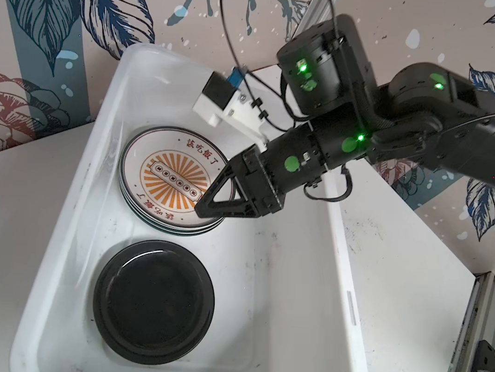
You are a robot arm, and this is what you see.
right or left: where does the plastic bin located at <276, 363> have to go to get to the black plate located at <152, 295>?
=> Left
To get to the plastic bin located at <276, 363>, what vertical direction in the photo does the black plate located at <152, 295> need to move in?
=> Down
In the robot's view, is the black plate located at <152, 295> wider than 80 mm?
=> Yep
